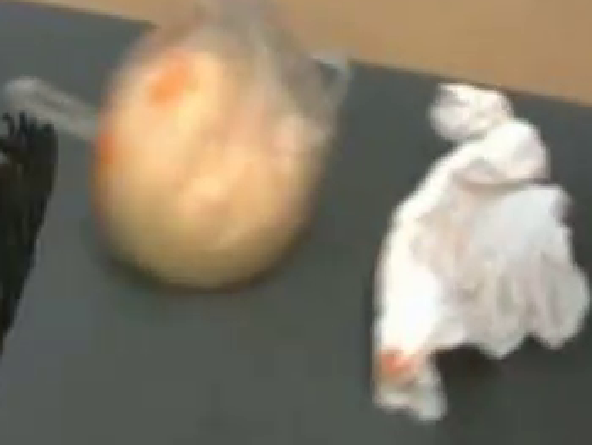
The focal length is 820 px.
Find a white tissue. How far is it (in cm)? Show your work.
Pixel: (476, 263)
Edge pixels: (388, 233), (589, 299)
Size in the image = √((589 - 388)² + (299 - 233)²) = 212 px
Physical size ≈ 6.9 cm
Depth = focal length · physical size / size in the image = 820 · 6.9 / 212 = 26.7 cm
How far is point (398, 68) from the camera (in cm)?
42.1
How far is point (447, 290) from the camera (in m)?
0.266
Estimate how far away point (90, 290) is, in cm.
28.9
